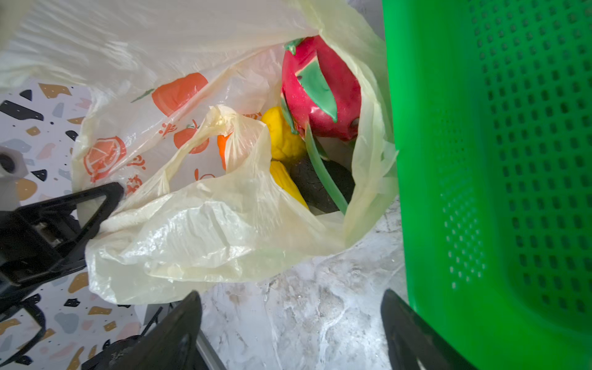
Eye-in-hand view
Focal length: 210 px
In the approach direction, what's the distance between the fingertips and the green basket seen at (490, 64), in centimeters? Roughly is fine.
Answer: 13cm
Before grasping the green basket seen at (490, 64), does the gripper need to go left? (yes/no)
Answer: No
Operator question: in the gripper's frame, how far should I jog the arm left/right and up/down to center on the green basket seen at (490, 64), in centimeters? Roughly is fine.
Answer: 17cm right, 9cm up
